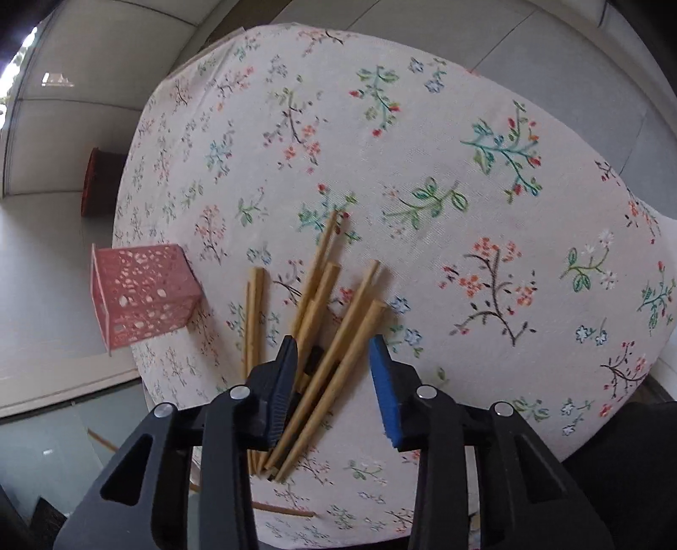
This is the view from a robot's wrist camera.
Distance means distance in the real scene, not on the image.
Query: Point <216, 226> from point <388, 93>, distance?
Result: Around 17.0 cm.
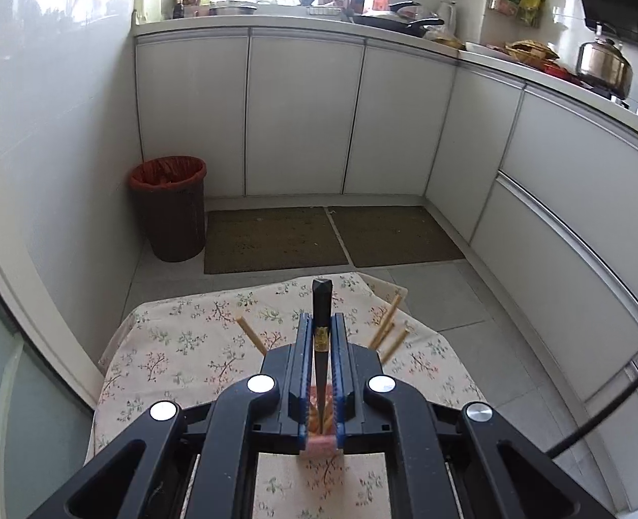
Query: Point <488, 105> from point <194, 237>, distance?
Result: Around 113.1 cm.
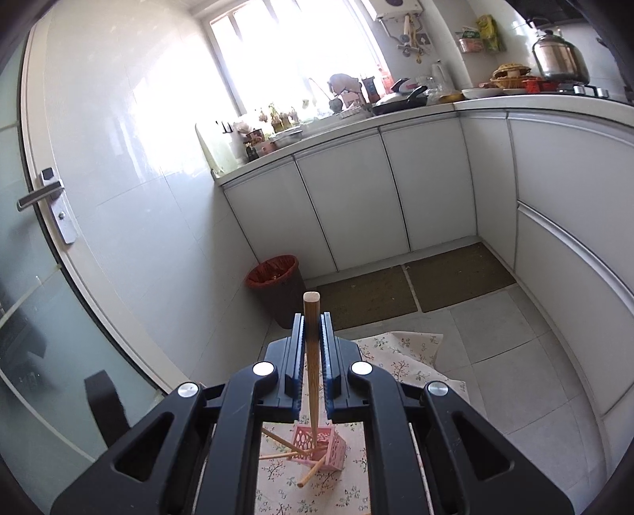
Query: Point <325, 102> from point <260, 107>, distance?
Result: Around 45.2 cm.
